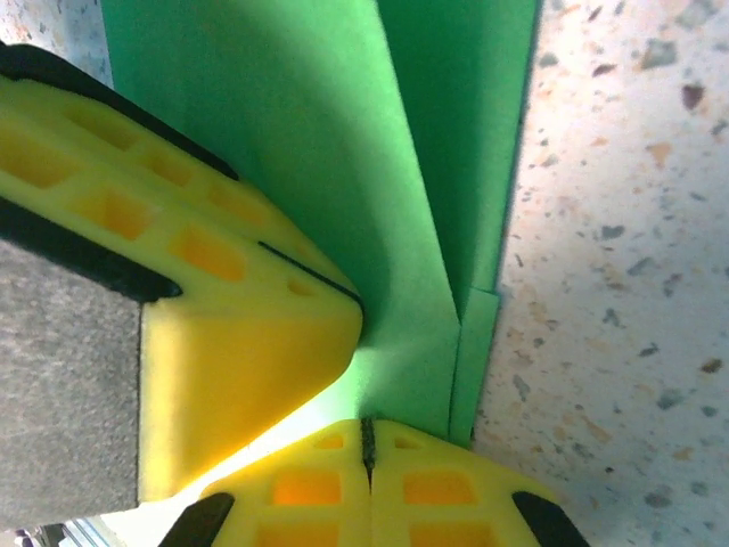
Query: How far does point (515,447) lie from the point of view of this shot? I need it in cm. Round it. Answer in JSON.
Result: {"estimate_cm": 7}
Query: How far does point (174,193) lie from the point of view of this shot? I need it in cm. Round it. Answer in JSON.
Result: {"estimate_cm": 7}
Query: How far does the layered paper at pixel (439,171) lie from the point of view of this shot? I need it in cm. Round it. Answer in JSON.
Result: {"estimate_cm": 7}
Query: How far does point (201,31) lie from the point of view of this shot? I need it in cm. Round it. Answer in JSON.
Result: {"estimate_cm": 8}
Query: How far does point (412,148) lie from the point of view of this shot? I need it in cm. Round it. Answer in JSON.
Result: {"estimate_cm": 7}
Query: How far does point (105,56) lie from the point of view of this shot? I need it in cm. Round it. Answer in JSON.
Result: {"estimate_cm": 11}
